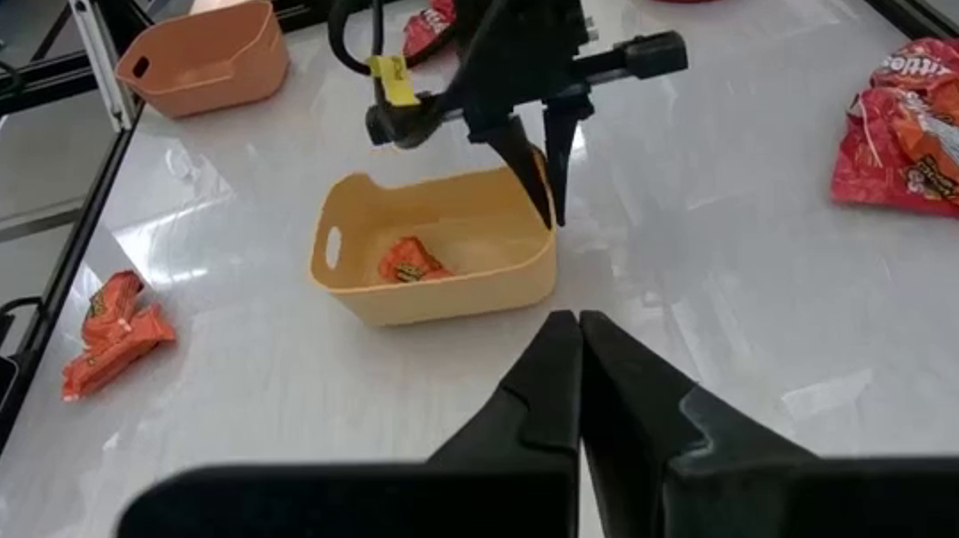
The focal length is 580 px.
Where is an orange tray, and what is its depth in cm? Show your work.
Position in the image: (204, 63)
Edges: (121, 80), (285, 44)
Apparent span = √((285 − 121)² + (80 − 44)²) = 168 px
True span ≈ 16.6 cm
Depth = focal length × true span ÷ apparent span = 580 × 16.6 ÷ 168 = 57.3 cm
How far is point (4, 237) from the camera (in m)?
1.896
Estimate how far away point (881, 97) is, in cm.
39.6
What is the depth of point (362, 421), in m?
0.348
